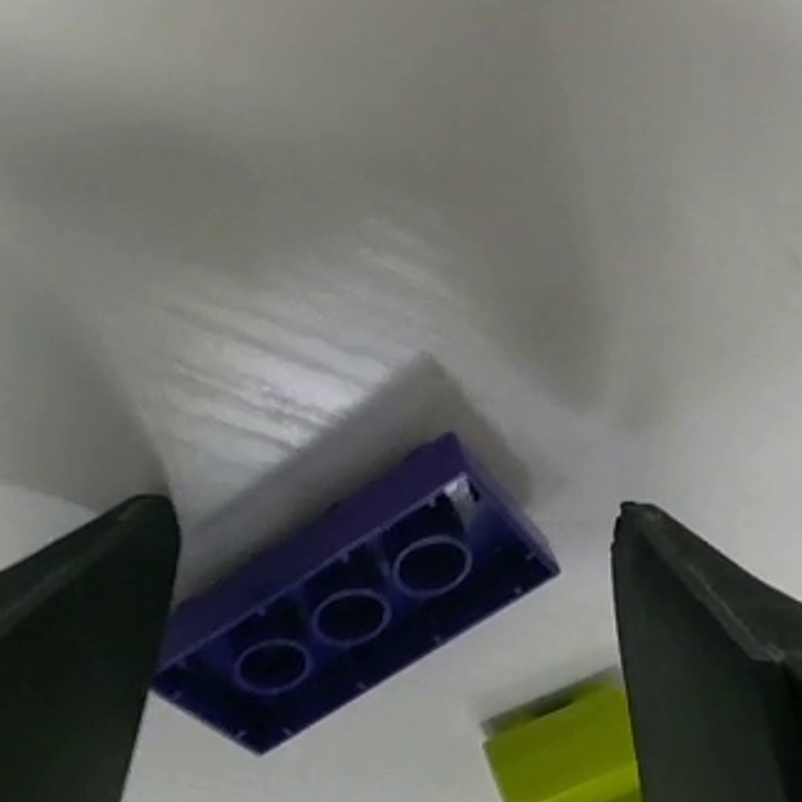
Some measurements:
Which way would a fan aimed from the dark blue lego at x=415, y=557 at the yellow-green lego at x=564, y=773 push the air, left or right as seen by the camera? Right.
Does nudging the yellow-green lego at x=564, y=773 toward the right edge of the picture mean closing in on the dark blue lego at x=415, y=557 sideways? No.
A graduated filter darkens the photo progressively toward its top edge. Which of the yellow-green lego at x=564, y=773 or the dark blue lego at x=415, y=557 gets darkened more? The dark blue lego.
Reading the image from its top edge downward, does the yellow-green lego at x=564, y=773 come after the dark blue lego at x=415, y=557? Yes.
